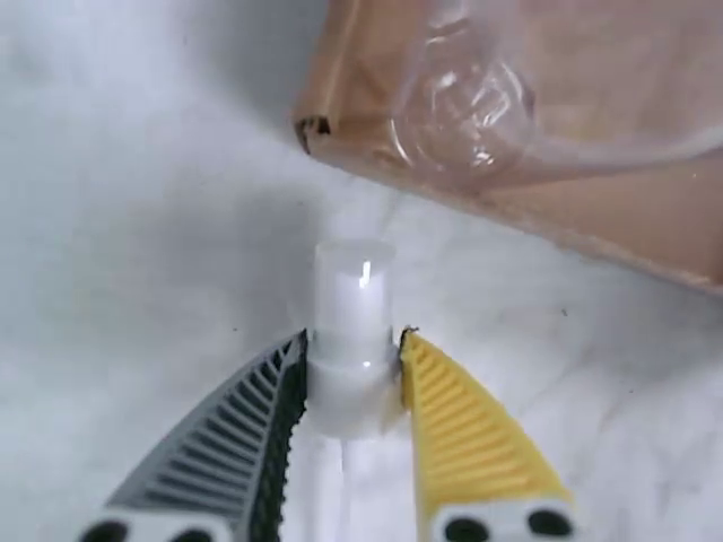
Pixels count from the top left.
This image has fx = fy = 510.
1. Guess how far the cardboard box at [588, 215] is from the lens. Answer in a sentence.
The cardboard box at [588, 215] sits 15.0 cm from the camera.
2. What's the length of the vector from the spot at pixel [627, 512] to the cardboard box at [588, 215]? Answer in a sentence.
The actual distance between the spot at pixel [627, 512] and the cardboard box at [588, 215] is close to 9.2 cm.
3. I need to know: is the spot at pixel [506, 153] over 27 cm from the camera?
No.
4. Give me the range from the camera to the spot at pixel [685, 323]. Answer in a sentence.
In camera coordinates, the spot at pixel [685, 323] has a depth of 15.7 cm.
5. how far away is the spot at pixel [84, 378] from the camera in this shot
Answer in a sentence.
The spot at pixel [84, 378] has a depth from the camera of 13.8 cm.
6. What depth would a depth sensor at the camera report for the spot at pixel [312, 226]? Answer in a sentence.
Along the camera's viewing axis, the spot at pixel [312, 226] is 14.3 cm out.
